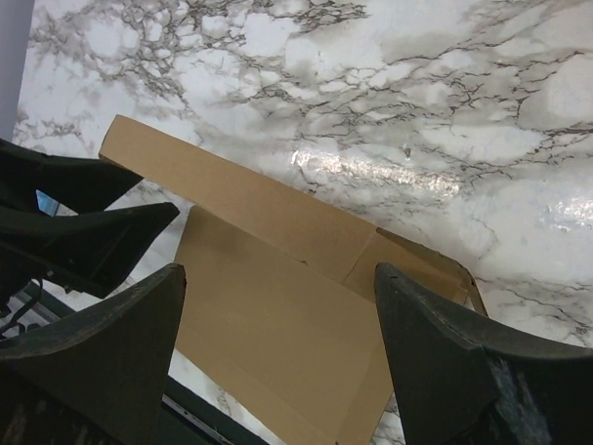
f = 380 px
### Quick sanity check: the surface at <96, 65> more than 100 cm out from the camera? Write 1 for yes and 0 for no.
0

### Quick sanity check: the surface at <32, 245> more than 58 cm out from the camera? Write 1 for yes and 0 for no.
0

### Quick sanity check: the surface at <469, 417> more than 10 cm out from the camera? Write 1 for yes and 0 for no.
0

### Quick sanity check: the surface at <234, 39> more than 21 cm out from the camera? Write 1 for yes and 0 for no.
1

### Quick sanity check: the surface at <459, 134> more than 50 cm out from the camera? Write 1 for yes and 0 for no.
0

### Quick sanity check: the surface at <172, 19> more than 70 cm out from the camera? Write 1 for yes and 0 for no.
0

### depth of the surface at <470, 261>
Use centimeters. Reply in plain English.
26.4 cm from the camera.

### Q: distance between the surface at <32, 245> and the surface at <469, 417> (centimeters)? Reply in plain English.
Straight line: 25.5 cm.

